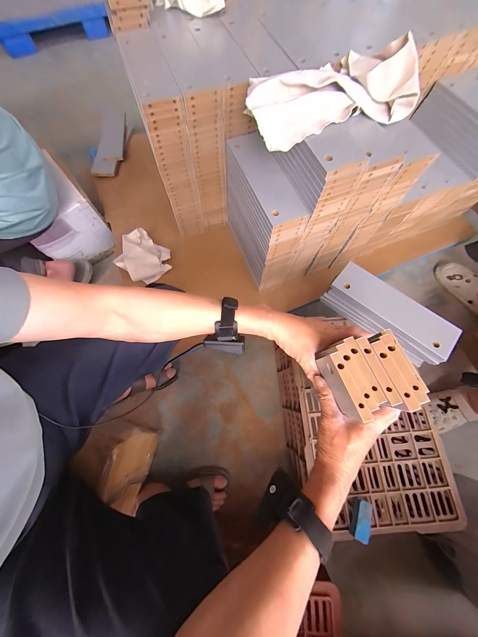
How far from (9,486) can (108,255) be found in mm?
876

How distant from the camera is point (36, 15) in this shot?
1.149 m

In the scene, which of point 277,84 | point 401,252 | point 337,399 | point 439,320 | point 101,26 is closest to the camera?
point 337,399

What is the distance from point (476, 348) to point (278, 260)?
0.701 meters

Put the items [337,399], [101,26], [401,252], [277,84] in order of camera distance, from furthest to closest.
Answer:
[101,26] → [401,252] → [277,84] → [337,399]

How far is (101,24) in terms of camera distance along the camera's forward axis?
115.1cm

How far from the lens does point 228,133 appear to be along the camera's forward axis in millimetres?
523

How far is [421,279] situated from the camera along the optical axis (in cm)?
85.6

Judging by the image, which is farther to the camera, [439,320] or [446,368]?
[446,368]

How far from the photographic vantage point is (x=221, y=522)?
62.0cm

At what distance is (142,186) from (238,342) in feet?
2.428

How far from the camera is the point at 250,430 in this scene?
2.305ft

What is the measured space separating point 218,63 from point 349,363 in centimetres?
80.0

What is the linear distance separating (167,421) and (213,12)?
1064 mm

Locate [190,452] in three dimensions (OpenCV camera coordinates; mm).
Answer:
(-152, 422, 697)

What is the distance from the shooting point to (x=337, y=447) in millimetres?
294

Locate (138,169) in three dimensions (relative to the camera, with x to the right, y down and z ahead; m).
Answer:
(-0.366, -0.540, 0.805)

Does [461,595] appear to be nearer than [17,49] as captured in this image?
Yes

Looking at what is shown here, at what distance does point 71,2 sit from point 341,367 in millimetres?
1909

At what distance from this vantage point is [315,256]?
62.4 centimetres

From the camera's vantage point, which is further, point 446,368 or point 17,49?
point 17,49

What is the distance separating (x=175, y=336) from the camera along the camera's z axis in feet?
1.131

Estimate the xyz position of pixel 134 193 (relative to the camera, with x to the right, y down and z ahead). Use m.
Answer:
(-0.373, -0.445, 0.790)
